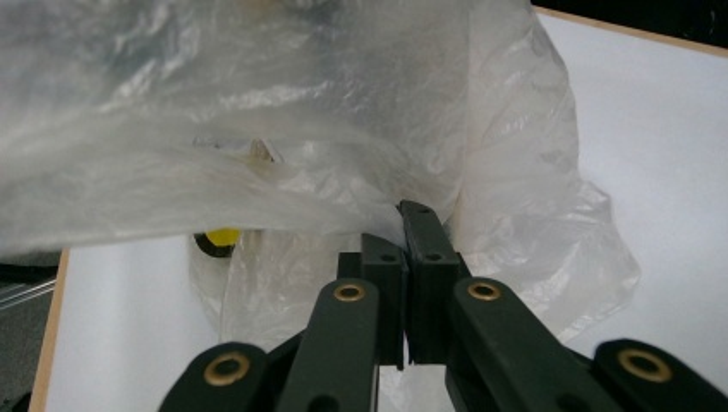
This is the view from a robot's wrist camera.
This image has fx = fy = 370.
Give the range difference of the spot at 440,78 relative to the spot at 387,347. 56 millimetres
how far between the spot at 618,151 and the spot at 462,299 229 millimetres
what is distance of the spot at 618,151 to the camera 237 millimetres
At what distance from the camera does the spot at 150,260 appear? 214 millimetres
